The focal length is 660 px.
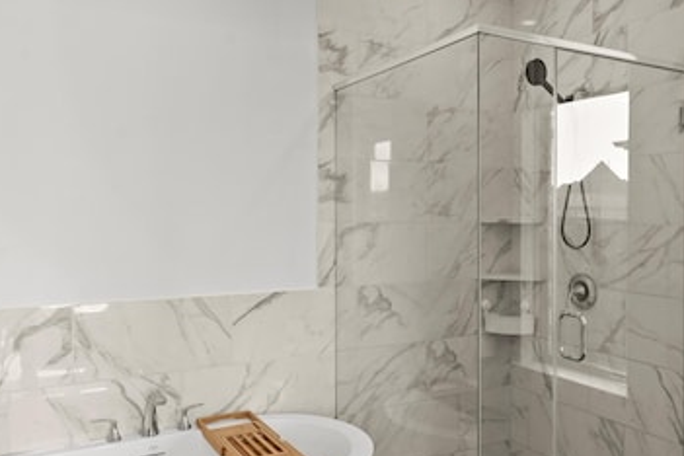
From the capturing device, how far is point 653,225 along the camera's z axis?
2.51 meters

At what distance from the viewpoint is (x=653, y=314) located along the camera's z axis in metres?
2.50

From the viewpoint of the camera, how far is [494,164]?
218 cm

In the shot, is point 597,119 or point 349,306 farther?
point 349,306

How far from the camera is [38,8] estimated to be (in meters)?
2.60

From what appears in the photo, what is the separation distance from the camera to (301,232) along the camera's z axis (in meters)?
2.99

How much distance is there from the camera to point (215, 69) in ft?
9.38

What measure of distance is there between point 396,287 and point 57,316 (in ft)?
4.23

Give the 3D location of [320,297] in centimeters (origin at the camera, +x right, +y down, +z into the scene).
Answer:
(-9, 32, 301)

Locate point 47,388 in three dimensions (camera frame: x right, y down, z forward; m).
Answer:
(-1.08, 0.60, 2.53)

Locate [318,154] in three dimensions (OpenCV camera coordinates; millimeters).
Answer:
(-95, -321, 3021)

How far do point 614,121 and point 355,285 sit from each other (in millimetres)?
1275

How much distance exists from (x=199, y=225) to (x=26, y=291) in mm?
673

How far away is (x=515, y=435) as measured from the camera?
219 centimetres

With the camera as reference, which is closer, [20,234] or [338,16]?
[20,234]

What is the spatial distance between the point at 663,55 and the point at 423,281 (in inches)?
55.0

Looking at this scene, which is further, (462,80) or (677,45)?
(677,45)

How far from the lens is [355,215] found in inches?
116

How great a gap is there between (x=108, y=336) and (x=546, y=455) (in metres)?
1.71

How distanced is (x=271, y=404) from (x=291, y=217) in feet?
2.70

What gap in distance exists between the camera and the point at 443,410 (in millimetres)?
2348
